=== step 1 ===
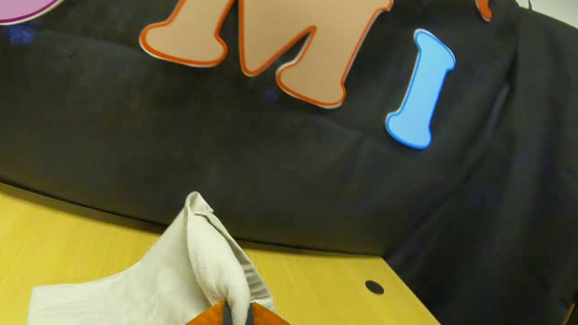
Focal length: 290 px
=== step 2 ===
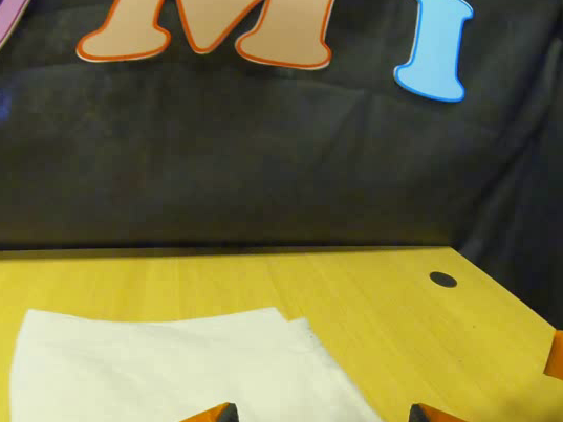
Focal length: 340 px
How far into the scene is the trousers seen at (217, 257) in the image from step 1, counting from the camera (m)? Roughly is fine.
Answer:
0.15 meters.
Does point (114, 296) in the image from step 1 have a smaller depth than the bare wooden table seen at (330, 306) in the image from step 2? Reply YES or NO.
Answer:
YES.
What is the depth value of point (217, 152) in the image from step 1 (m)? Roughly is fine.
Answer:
0.43 meters.
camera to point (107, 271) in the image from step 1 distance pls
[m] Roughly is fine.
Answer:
0.31 meters.
